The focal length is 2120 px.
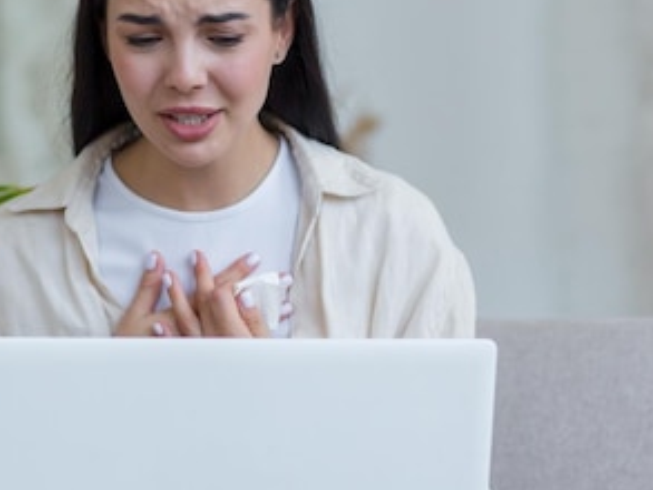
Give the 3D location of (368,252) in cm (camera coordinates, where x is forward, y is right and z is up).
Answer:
(198, 4, -1)

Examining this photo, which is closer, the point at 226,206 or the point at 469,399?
the point at 469,399

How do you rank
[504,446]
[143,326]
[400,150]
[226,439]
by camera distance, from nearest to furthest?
[226,439] < [143,326] < [504,446] < [400,150]

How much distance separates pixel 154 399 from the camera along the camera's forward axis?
4.91 ft

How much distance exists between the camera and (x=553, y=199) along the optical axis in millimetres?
4354

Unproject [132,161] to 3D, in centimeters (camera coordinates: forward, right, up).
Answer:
(204, -19, 8)

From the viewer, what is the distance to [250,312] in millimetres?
1874

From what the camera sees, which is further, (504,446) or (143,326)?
(504,446)

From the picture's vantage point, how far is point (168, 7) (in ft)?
6.11

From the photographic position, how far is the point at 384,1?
14.1ft

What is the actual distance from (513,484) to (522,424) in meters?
0.06

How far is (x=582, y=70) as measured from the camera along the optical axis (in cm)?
433

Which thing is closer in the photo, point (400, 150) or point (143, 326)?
point (143, 326)

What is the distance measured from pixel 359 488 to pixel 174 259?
50 cm

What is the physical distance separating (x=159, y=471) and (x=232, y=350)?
0.10 meters

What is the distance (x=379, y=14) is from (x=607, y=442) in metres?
2.20

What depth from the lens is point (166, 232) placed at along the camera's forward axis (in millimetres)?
1994

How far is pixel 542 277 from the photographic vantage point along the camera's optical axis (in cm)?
435

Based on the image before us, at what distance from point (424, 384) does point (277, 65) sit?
0.61 metres

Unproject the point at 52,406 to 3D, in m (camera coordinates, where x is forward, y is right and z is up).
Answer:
(1.50, -0.19, -0.11)

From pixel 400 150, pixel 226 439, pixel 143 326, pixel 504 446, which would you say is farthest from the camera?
pixel 400 150

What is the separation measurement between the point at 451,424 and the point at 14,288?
60 cm

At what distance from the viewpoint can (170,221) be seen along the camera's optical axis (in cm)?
200
